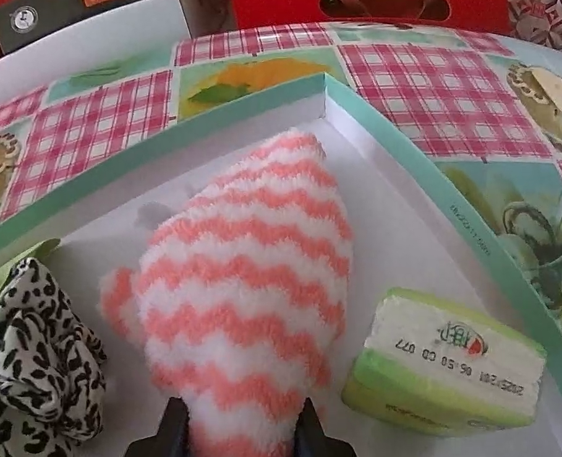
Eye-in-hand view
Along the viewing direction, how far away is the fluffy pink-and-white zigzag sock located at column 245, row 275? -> It's roughly 118 mm from the lens.
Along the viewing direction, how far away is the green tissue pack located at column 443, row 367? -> It's roughly 77 mm from the lens.
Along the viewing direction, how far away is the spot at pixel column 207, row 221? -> It's roughly 142 mm from the lens.
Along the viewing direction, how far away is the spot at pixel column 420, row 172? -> It's roughly 167 mm from the lens.
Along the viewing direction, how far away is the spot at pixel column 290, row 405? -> It's roughly 94 mm from the lens.
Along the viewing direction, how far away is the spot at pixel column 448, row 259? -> It's roughly 163 mm from the lens.
